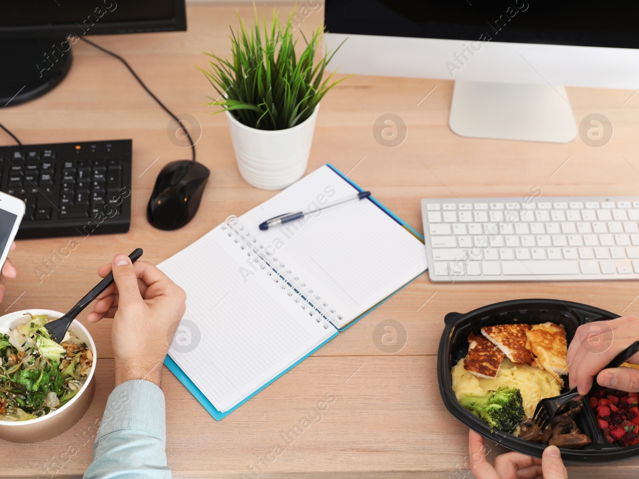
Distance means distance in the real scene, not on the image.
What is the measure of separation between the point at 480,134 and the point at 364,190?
25 cm

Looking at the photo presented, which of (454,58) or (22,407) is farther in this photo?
(454,58)

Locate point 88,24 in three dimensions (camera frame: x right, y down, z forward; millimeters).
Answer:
(-395, -368, 993)

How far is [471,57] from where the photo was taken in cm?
98

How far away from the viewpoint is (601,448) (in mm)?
729

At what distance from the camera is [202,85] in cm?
112

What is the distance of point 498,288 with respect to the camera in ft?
2.90

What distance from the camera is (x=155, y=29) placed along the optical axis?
1.02m

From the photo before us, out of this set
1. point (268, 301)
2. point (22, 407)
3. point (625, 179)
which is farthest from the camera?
point (625, 179)

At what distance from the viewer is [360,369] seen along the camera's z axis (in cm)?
80

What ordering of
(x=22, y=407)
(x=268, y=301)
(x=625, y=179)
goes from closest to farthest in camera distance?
(x=22, y=407)
(x=268, y=301)
(x=625, y=179)

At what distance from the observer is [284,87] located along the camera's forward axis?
87cm

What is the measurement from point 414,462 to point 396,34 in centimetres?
64

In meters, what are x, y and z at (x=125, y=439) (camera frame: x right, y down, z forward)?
(-0.22, 0.23, 0.68)

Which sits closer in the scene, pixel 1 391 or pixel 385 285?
pixel 1 391

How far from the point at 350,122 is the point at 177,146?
0.31 meters

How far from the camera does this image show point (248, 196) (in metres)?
0.97

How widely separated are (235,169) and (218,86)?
0.60 ft

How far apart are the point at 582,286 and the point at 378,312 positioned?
0.30 meters

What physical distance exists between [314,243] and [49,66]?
0.63m

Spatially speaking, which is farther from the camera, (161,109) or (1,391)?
(161,109)

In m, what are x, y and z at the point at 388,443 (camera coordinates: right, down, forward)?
(0.08, 0.25, 0.74)

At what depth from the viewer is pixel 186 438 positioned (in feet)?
2.39
